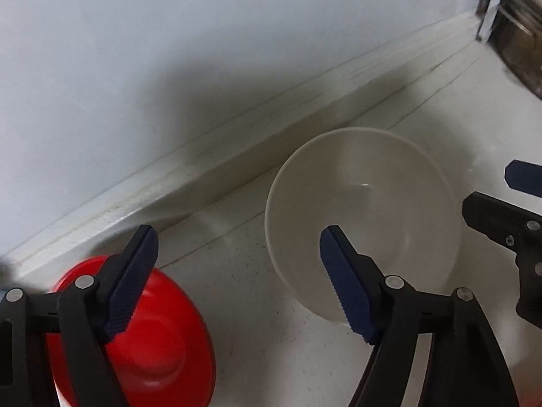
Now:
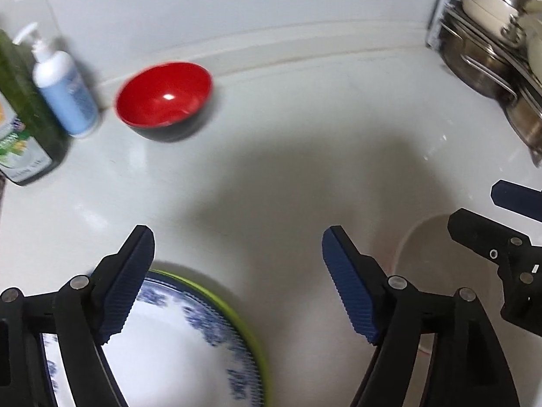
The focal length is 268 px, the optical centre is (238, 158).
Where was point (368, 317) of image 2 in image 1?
on the gripper
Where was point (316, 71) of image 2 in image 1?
hidden
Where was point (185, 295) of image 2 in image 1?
out of view
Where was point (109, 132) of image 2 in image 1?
hidden
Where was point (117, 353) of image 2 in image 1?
out of view
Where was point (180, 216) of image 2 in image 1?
out of view
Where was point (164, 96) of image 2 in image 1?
hidden
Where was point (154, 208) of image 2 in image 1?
out of view
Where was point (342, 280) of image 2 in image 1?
on the gripper
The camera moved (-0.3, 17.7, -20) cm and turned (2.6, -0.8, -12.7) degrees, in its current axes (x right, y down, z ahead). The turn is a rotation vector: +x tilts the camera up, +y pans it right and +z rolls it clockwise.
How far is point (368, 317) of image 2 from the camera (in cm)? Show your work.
In image 1: it moves with the camera, so can't triangulate
Depth by eye ≈ 6.3 cm
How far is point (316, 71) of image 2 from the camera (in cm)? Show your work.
In image 1: hidden, so can't triangulate
Depth by eye ≈ 42.0 cm
